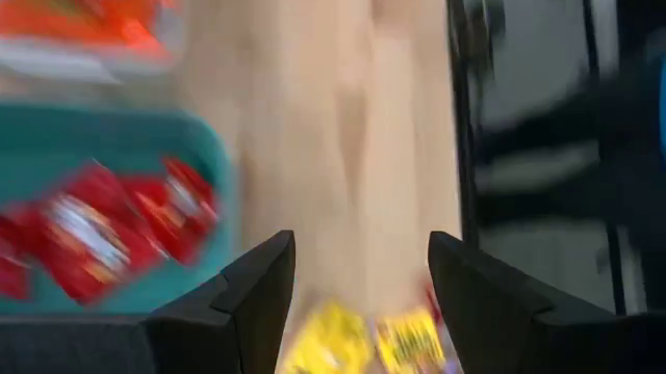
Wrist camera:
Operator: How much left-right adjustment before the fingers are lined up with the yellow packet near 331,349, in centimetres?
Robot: Left by 1.4 centimetres.
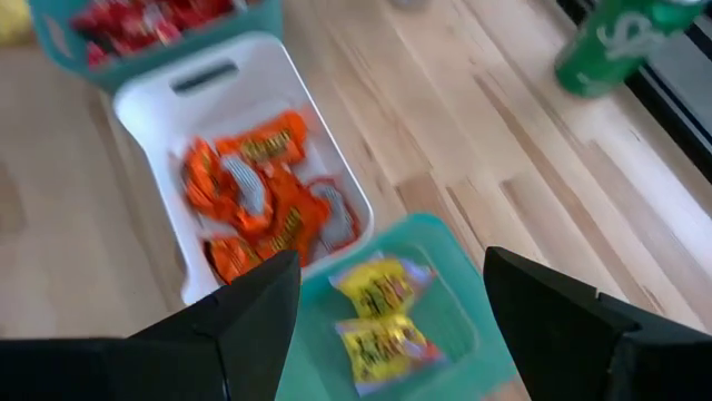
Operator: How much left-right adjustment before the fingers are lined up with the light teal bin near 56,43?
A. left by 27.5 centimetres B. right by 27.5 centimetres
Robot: A. left by 27.5 centimetres
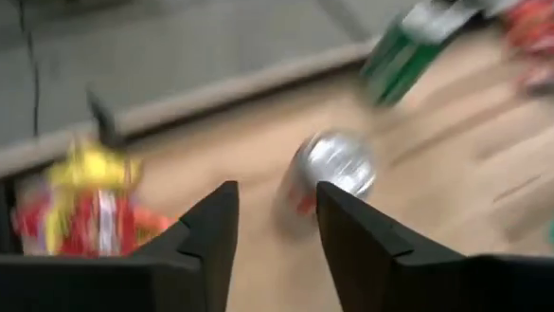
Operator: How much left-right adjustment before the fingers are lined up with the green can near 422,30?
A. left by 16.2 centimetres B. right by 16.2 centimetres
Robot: B. right by 16.2 centimetres
